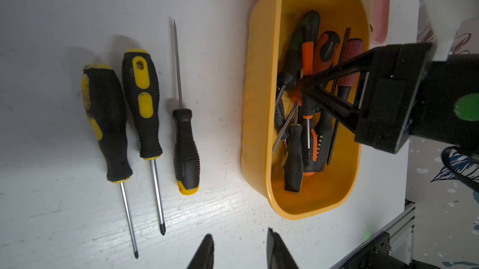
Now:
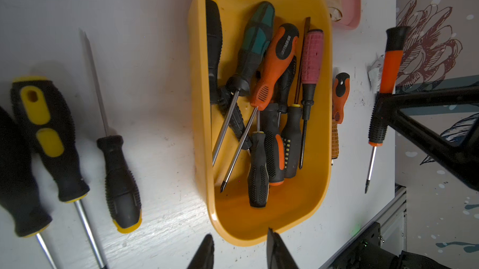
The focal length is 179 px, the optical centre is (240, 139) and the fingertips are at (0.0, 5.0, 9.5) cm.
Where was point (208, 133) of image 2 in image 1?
[270, 114]
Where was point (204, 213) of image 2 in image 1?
[243, 192]
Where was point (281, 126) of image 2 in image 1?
[314, 123]
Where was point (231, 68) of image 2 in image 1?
[280, 65]
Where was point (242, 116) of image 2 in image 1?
[283, 108]
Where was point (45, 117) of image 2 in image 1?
[146, 83]
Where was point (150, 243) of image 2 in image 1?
[198, 210]
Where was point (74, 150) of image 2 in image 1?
[157, 116]
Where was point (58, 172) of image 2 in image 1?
[144, 132]
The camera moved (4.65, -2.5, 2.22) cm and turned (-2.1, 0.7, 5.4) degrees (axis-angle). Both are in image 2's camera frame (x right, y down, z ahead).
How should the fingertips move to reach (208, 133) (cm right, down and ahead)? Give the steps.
In image 1: (270, 114)
Lens distortion: small
Corrected for the turn = (270, 114) rotated by (2.1, -0.7, -5.4) degrees = (265, 105)
Disparity in x = 265 − 208 = 57 px
Pixels from centre = 265 − 240 = 25 px
Depth = (focal length × move right − pixels from centre × move ahead) / disparity = (179 × 4.65 − 25 × 2.22) / 57 = (832.35 − 55.5) / 57 = 776.85 / 57 = 13.6 cm
Right of the camera = (x − centre x) × depth / focal length = (208 − 240) × 13.6 / 179 = -2.4 cm
Down from the camera = (y − centre y) × depth / focal length = (133 − 139) × 13.6 / 179 = -0.5 cm
From the fingertips = (right, down, depth) − fingertips = (-2.4, -0.5, 13.6) − (0.0, 5.0, 9.5) = (-2.4, -5.5, 4.1) cm
Between the fingers? no
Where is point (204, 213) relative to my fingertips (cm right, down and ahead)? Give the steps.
In image 1: (243, 192)
Lens distortion: small
Corrected for the turn = (243, 192) rotated by (2.1, -0.7, -5.4) degrees = (245, 185)
Disparity in x = 245 − 204 = 41 px
Pixels from centre = 245 − 240 = 5 px
Depth = (focal length × move right − pixels from centre × move ahead) / disparity = (179 × 4.65 − 5 × 2.22) / 41 = (832.35 − 11.1) / 41 = 821.25 / 41 = 20.0 cm
Right of the camera ≈ -4.0 cm
Down from the camera ≈ 7.7 cm
From the fingertips = (right, down, depth) − fingertips = (-4.0, 7.7, 20.0) − (0.0, 5.0, 9.5) = (-4.0, 2.7, 10.5) cm
Between the fingers? no
